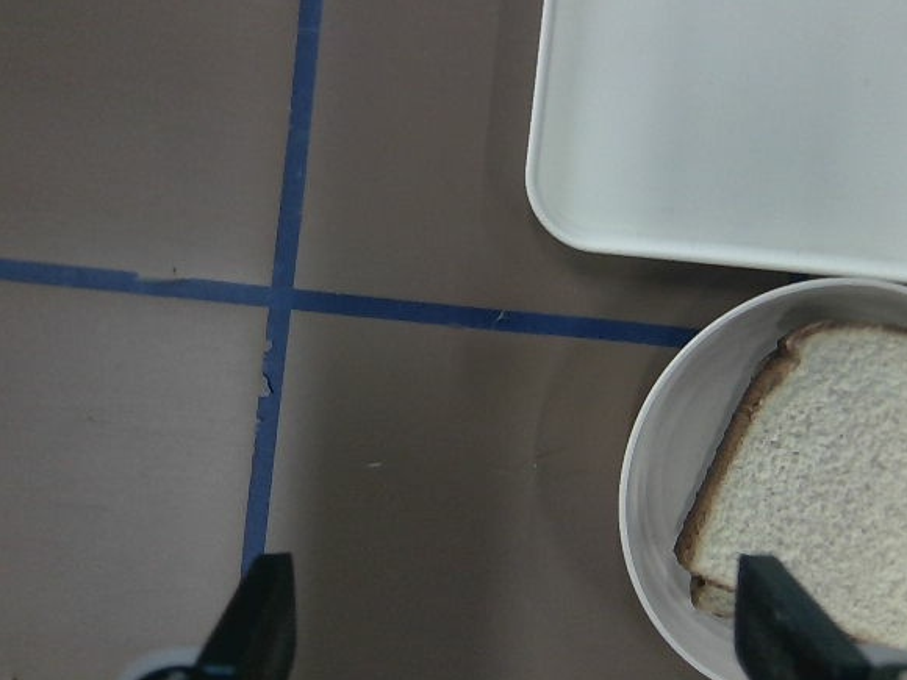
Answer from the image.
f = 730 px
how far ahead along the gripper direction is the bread About 0.159 m
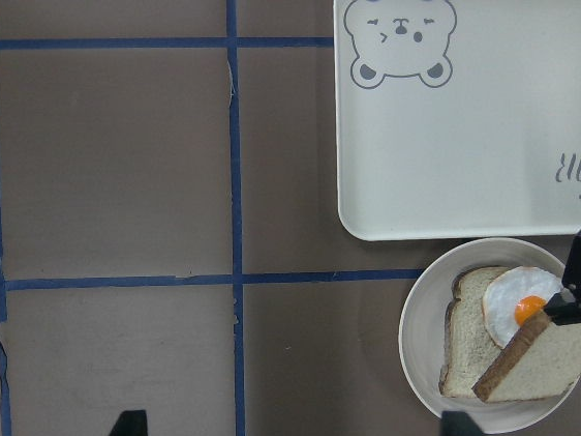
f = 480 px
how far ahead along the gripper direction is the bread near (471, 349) About 0.321 m
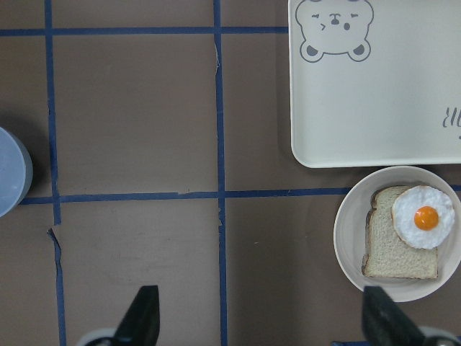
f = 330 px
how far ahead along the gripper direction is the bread About 0.319 m
